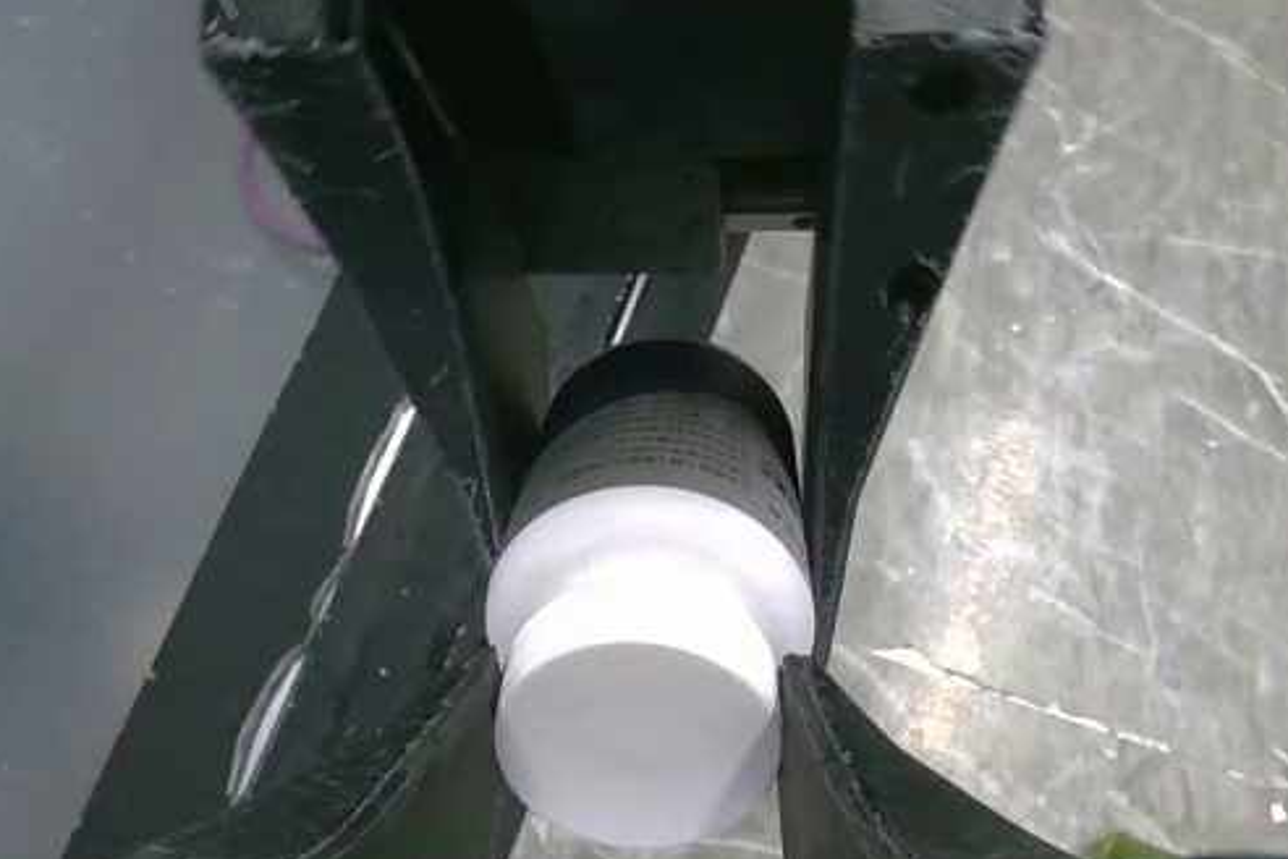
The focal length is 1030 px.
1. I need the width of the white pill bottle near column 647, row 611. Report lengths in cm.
Somewhere near 5 cm.
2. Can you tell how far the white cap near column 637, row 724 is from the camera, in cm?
Somewhere near 13 cm.
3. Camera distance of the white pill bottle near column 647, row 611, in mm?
131 mm.
